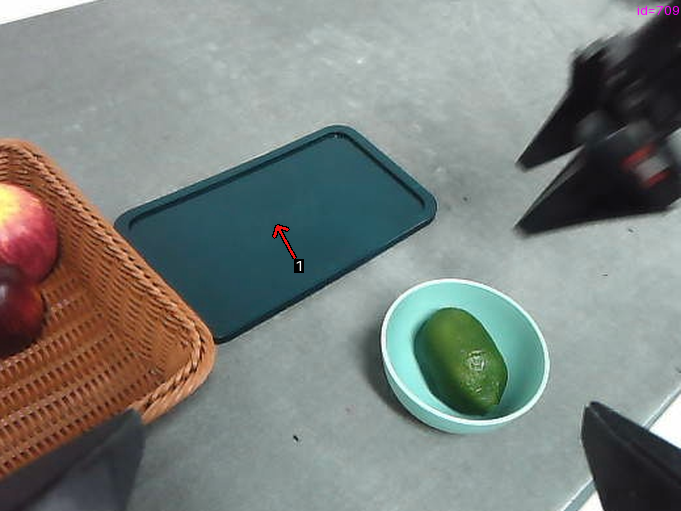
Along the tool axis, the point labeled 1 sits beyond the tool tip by 41.6 centimetres.
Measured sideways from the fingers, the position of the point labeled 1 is 8.1 centimetres left.
